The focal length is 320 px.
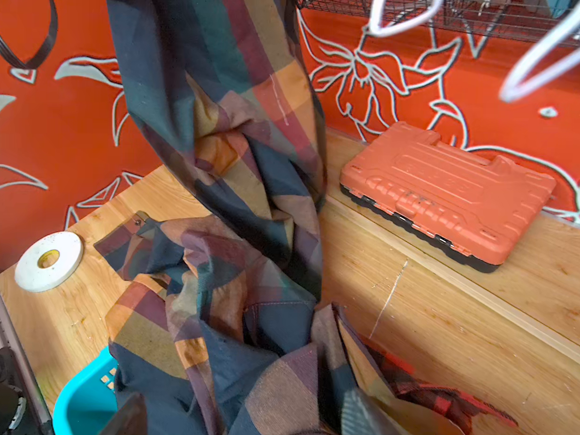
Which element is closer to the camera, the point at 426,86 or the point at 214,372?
the point at 214,372

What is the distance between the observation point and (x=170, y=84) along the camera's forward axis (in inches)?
12.32

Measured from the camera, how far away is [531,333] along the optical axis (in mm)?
439

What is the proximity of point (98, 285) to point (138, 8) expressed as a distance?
420 mm

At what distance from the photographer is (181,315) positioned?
297 millimetres

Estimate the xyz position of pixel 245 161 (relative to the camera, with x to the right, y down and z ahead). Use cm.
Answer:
(-5.9, -6.6, 39.4)

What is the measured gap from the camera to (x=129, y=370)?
0.288 metres

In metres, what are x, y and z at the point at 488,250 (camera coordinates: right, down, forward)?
(0.262, 0.043, 0.466)

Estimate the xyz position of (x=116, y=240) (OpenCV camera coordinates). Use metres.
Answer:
(-0.331, 0.040, 0.558)

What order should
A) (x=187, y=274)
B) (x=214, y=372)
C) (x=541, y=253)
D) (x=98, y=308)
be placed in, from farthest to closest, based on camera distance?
(x=541, y=253) > (x=98, y=308) > (x=187, y=274) > (x=214, y=372)

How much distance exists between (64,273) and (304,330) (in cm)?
46.1

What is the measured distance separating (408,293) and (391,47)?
1.351ft

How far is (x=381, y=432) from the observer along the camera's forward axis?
80 millimetres

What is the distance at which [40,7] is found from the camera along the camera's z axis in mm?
469

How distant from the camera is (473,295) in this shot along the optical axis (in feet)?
1.559

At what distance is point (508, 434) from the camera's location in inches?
14.60

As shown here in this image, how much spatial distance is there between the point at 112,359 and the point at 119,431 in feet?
1.009

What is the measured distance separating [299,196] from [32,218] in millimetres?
556

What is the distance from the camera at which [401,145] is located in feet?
2.015

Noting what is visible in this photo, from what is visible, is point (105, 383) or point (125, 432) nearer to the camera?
point (125, 432)

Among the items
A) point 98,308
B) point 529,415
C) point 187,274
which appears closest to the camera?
point 187,274

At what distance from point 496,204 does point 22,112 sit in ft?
2.574

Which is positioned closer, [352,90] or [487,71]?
[487,71]
